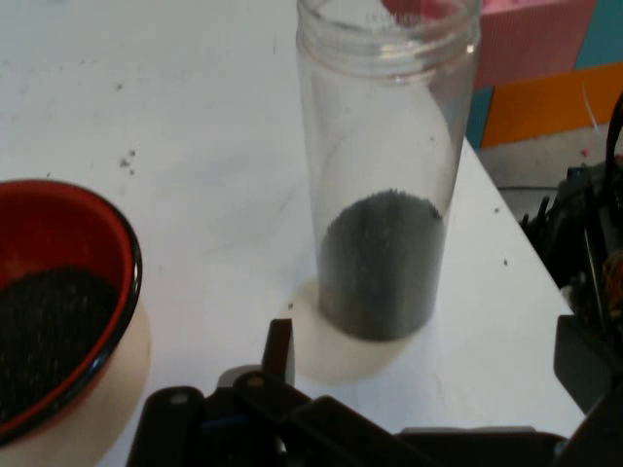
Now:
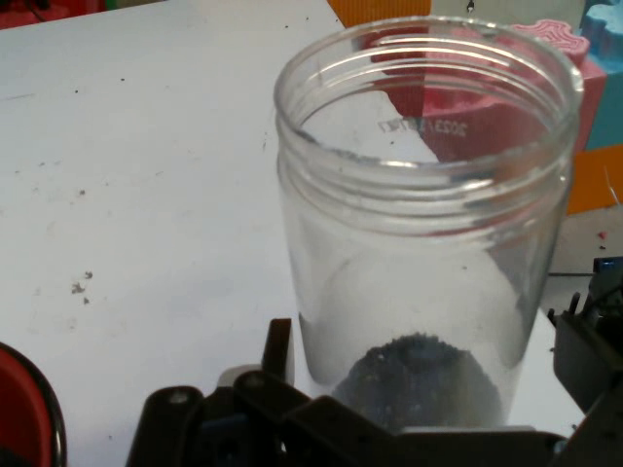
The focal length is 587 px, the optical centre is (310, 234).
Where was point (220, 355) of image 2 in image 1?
[243, 215]
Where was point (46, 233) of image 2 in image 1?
[92, 119]
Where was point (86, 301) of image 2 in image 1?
[132, 173]
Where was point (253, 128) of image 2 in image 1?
[266, 34]
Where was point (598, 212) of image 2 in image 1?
[583, 130]
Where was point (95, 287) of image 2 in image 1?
[139, 163]
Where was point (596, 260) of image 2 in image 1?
[569, 169]
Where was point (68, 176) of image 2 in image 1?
[106, 71]
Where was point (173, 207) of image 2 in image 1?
[199, 100]
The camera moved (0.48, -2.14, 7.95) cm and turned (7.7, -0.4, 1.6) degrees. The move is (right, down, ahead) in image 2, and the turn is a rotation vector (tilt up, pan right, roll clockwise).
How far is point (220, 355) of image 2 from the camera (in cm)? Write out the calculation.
In image 1: (243, 215)
Lens distortion: small
With the camera's turn undone = (243, 215) rotated by (-7.7, 0.4, -1.6) degrees = (247, 296)
Parallax in y = 296 − 355 = -59 px
Pixels from centre = 296 − 234 = 62 px
Depth = (focal length × move down − pixels from centre × move ahead) / parallax = (587 × (-2.14) − 62 × 7.95) / (-59) = (-1256.18 − 492.9) / (-59) = -1749.08 / (-59) = 29.6 cm
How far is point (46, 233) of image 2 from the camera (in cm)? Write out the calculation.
In image 1: (92, 119)
Lens distortion: small
With the camera's turn undone = (92, 119) rotated by (-7.7, 0.4, -1.6) degrees = (98, 205)
Parallax in x = 98 − 46 = 52 px
Pixels from centre = 98 − 310 = -212 px
Depth = (focal length × move right − pixels from centre × move ahead) / parallax = (587 × 0.48 − (-212) × 7.95) / 52 = (281.76 − (-1685.4)) / 52 = 1967.16 / 52 = 37.8 cm
